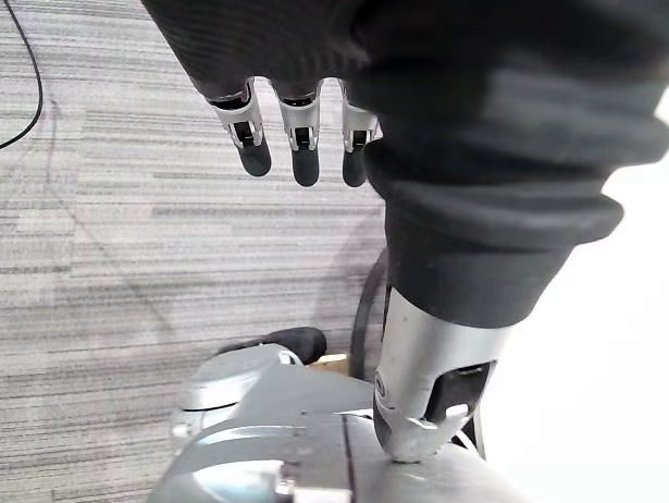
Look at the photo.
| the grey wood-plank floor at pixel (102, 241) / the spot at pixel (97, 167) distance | 13.0 centimeters. |
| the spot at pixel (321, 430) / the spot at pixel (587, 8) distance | 13.5 centimeters. |
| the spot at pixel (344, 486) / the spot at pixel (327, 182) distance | 56.5 centimeters. |
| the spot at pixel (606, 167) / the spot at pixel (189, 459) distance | 14.5 centimeters. |
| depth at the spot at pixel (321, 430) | 12.6 centimeters. |
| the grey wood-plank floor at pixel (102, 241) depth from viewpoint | 54.0 centimeters. |
